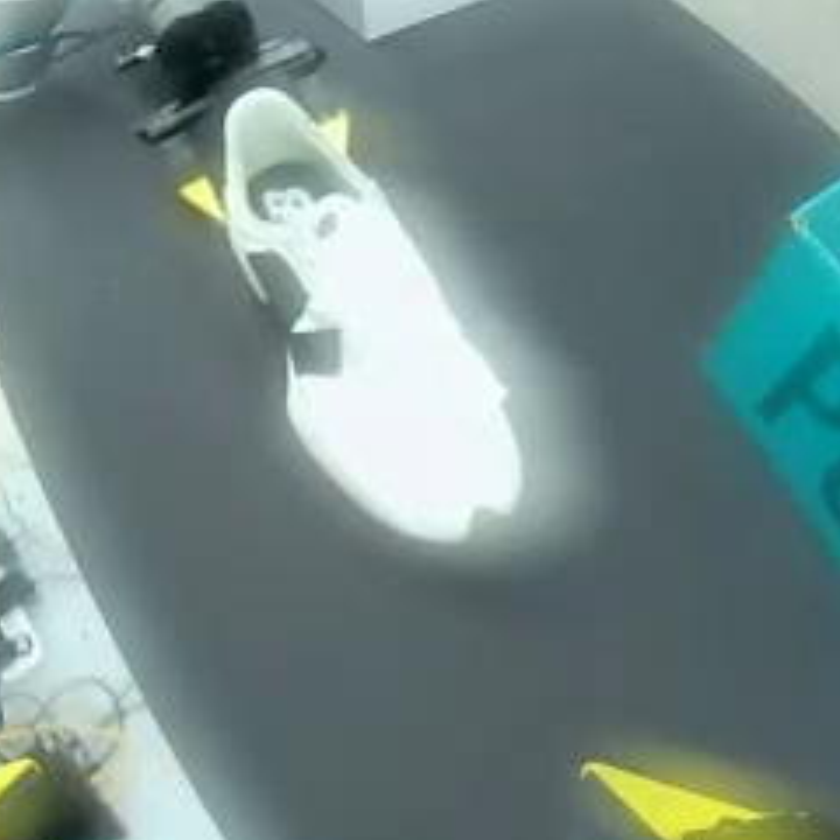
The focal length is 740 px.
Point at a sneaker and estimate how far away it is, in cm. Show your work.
Position in the image: (362, 327)
Edges: (288, 359), (430, 268)
Span in pixels = sqrt((430 - 288)^2 + (359 - 268)^2) = 169 px
Actual span: about 9.3 cm
Distance from the camera = focal length * actual span / span in pixels = 740 * 9.3 / 169 = 40.7 cm
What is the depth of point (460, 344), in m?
0.380
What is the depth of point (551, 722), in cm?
38.6
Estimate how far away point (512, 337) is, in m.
0.453
